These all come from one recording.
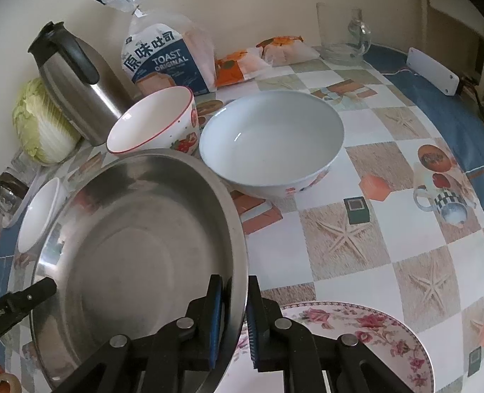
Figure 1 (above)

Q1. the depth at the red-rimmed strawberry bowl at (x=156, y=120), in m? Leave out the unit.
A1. 0.258

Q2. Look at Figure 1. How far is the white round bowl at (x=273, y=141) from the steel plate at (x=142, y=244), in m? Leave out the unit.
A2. 0.147

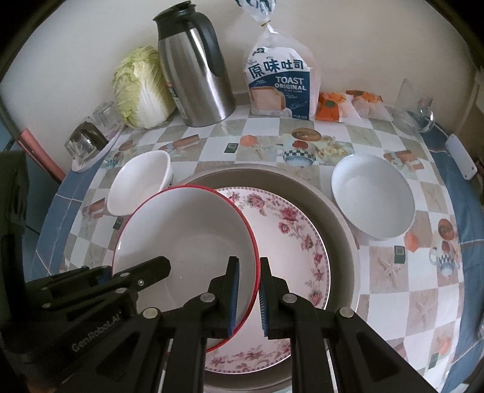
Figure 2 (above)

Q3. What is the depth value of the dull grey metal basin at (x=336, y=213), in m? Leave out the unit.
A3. 0.160

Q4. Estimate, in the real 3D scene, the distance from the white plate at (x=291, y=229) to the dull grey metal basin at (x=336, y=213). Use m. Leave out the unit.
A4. 0.048

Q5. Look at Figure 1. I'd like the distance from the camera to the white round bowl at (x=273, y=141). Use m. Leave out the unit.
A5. 0.195

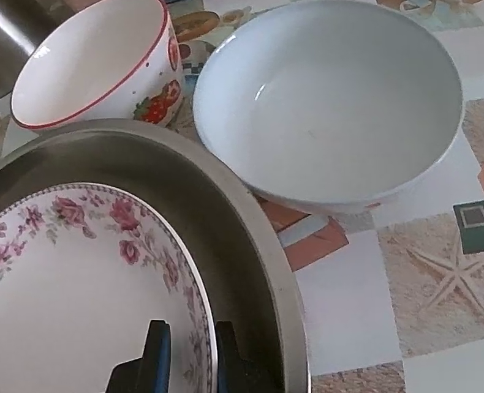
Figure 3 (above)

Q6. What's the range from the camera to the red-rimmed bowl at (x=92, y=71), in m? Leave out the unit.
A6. 0.243

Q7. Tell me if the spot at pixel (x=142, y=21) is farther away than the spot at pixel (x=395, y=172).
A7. Yes.

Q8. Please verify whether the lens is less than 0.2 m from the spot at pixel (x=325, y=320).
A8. Yes.

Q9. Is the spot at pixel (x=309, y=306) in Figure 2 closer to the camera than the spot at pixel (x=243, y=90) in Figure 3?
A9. Yes.

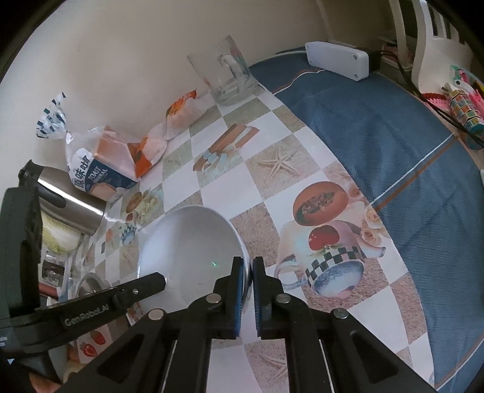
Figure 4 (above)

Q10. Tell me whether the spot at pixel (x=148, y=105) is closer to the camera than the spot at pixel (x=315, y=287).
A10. No.

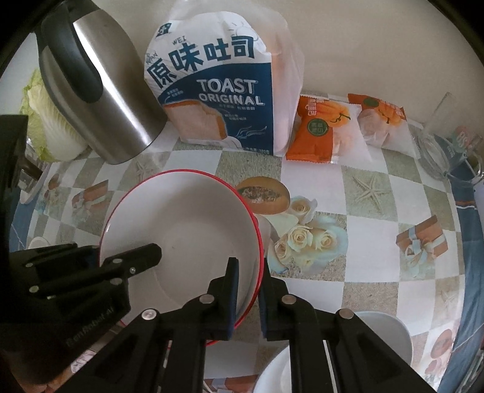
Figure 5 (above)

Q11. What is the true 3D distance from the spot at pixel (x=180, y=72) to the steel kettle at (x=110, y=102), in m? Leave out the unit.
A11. 0.110

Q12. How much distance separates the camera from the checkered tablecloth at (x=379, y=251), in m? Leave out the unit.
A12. 0.137

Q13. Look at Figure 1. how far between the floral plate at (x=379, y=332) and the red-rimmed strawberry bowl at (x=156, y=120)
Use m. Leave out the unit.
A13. 0.315

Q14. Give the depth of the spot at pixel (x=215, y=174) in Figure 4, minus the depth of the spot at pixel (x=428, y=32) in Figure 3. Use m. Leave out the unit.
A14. 0.085

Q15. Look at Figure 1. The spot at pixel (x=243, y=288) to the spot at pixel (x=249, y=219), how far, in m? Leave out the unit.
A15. 0.092

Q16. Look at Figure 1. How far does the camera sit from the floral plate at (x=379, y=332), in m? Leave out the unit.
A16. 0.097

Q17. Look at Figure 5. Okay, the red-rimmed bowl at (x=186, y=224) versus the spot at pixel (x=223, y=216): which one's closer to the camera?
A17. spot at pixel (x=223, y=216)

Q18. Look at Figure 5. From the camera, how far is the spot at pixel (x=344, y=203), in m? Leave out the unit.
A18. 0.163

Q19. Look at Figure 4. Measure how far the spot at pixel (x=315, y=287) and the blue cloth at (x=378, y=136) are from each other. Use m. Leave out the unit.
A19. 0.168

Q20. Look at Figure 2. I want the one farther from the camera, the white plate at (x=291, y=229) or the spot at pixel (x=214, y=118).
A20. spot at pixel (x=214, y=118)

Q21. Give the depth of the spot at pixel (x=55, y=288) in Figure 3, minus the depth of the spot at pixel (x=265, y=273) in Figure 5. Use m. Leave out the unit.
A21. 0.073

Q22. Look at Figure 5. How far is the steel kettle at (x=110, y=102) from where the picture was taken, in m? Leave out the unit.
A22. 0.156

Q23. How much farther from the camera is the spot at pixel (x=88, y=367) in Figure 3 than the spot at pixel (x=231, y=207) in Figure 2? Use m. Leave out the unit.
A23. 0.030

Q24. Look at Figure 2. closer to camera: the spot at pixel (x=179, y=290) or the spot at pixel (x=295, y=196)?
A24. spot at pixel (x=179, y=290)

